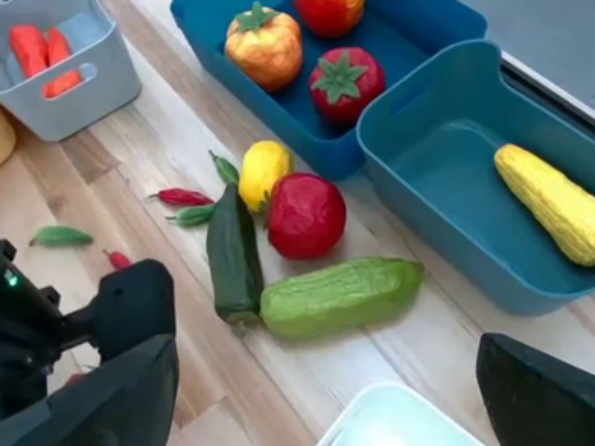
Q: Measuring in pixels up from the bottom edge of the photo, is the pale green cucumber at a lesser height than the red fruit located at (x=308, y=215)?
A: Yes
Q: Reading the picture as a north-up map, is the red fruit located at (x=308, y=215) further south than the pale green cucumber?
A: No
Q: With x increasing rightward in the image, would sorting the list [the pale green cucumber, the dark zucchini] by ascending x leave it unchanged?
A: No
Q: If you packed items into a bag while scanning the picture left to right, would the pale green cucumber go in after the dark zucchini?
A: Yes
